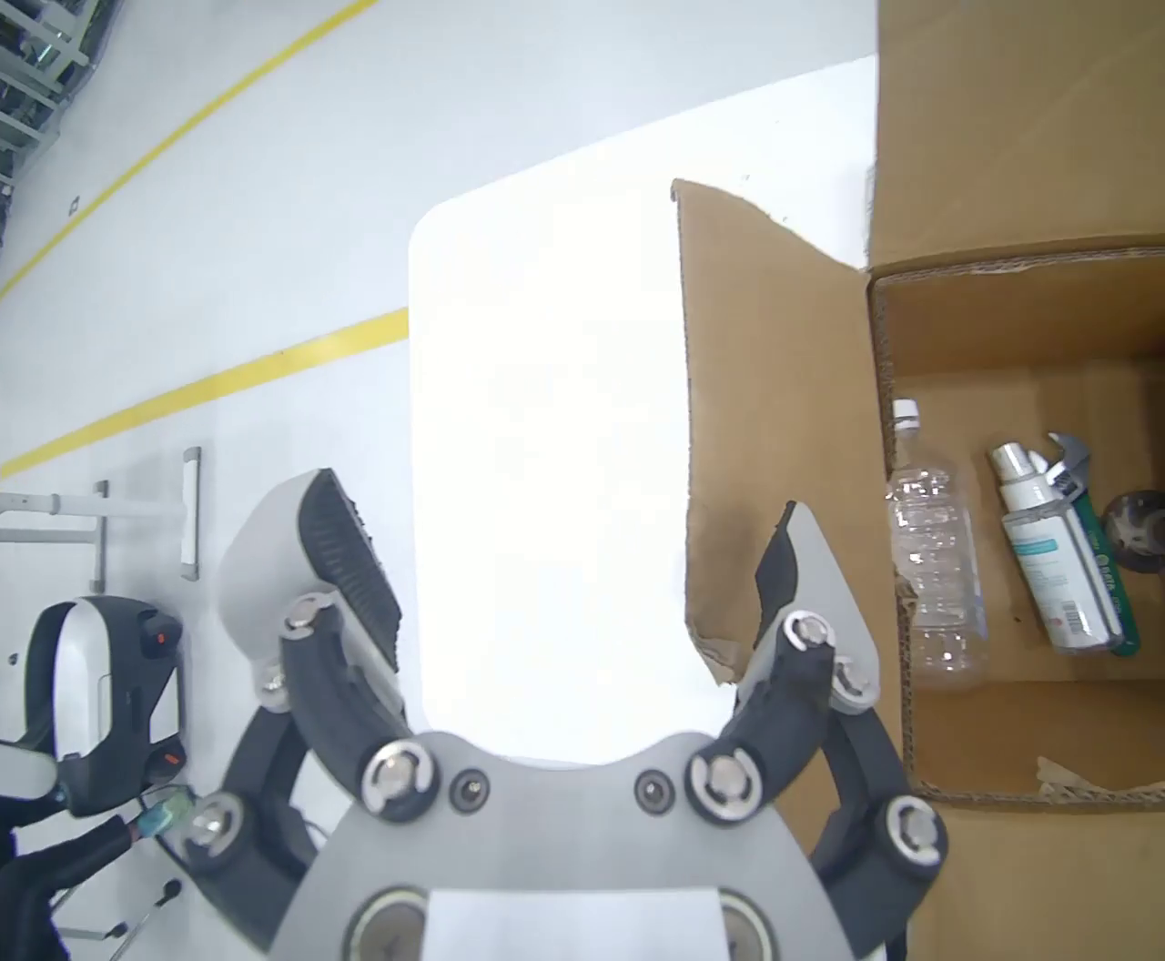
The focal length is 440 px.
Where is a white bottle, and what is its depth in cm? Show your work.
Pixel: (932, 541)
Edge pixels: (910, 400), (954, 688)
Apparent size = sqrt((954 - 910)^2 + (688 - 400)^2) = 291 px
Physical size ≈ 19.1 cm
Distance from the camera = focal length * physical size / apparent size = 440 * 19.1 / 291 = 28.9 cm
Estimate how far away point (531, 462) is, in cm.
37.5
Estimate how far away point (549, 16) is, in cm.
110.2
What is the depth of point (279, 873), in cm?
5.7
